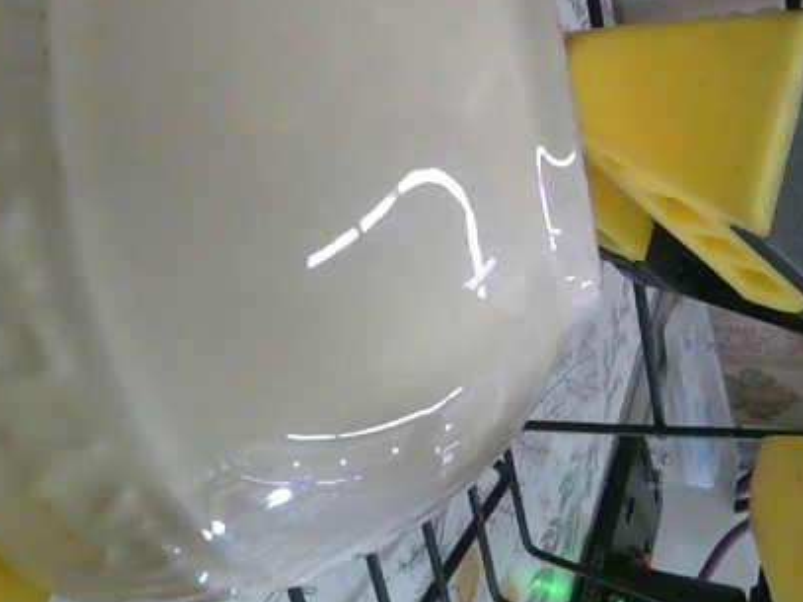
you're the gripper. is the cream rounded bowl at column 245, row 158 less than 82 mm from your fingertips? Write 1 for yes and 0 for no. 1
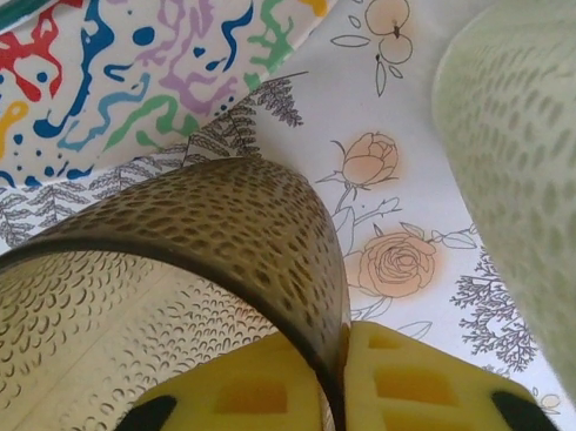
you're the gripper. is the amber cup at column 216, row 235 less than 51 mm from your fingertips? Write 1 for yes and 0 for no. 1
